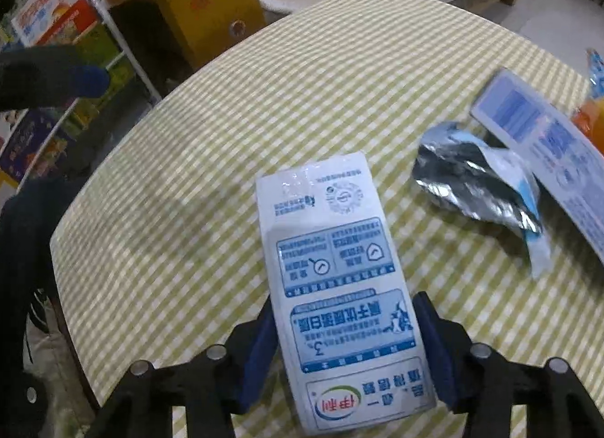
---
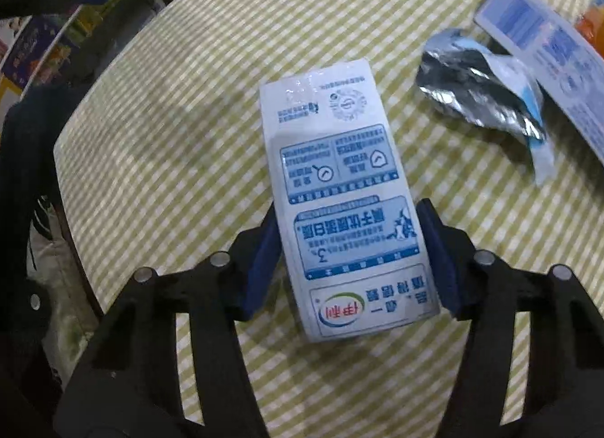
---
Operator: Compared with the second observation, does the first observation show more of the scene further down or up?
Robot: up
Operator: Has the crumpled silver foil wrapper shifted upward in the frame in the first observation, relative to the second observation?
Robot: no
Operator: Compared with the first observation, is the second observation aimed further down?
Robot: yes
